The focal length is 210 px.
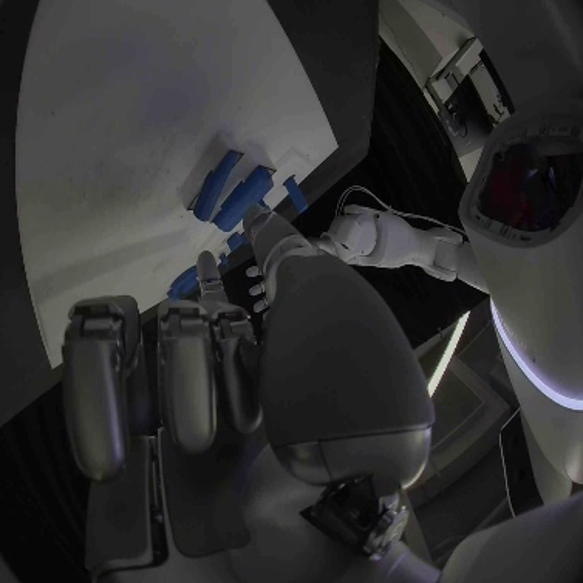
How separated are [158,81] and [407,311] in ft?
5.507

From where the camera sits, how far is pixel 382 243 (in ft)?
1.609

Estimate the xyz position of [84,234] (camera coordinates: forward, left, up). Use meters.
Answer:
(0.085, 0.127, 0.028)

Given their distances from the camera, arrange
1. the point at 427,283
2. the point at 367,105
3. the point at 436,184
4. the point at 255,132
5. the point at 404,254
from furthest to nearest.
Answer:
the point at 427,283 > the point at 436,184 > the point at 404,254 > the point at 367,105 > the point at 255,132

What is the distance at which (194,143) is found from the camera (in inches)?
4.27

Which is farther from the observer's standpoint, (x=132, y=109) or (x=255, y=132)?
(x=255, y=132)

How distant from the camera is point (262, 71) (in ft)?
0.317

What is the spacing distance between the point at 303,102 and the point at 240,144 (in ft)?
0.217

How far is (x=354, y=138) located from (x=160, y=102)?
1.311 feet

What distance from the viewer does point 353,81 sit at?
0.570ft

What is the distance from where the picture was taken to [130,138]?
0.070 m

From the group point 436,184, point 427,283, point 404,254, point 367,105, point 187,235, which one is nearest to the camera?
point 187,235

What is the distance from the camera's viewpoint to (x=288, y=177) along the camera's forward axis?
0.273 m

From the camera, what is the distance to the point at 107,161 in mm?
67

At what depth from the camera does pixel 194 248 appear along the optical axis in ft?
0.863

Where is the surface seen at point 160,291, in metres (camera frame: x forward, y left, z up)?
(0.292, 0.211, -0.002)

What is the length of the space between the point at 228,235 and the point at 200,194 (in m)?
0.179

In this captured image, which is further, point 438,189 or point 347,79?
point 438,189

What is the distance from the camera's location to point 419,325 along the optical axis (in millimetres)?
1452

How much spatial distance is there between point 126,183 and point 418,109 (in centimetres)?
153.1

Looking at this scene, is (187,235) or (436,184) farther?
(436,184)

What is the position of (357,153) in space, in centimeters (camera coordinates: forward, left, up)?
(53.6, -19.9, 31.3)

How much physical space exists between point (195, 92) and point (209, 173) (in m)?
0.054
